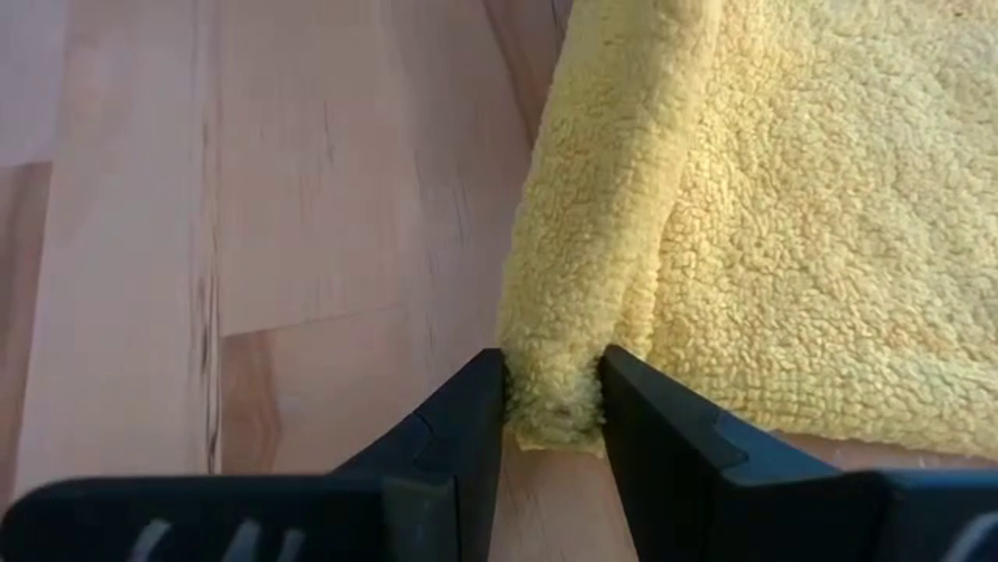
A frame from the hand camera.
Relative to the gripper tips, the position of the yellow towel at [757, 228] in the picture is higher.
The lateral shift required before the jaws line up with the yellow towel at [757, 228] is 5 centimeters to the right.
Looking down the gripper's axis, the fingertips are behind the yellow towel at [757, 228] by 3 centimeters.
